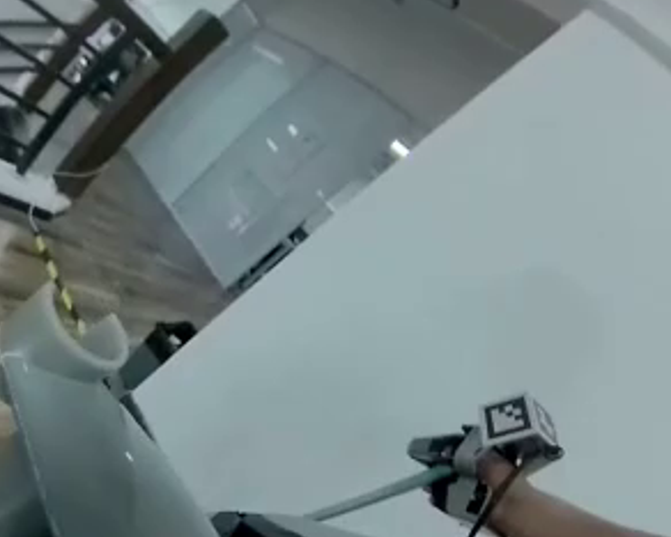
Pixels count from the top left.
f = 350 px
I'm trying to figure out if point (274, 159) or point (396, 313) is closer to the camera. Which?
Point (396, 313)
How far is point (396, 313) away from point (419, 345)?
0.097 m
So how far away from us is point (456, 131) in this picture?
0.997 m
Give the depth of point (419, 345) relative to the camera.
0.857 m
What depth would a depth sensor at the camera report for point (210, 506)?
0.824 m
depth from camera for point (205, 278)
2.936 m
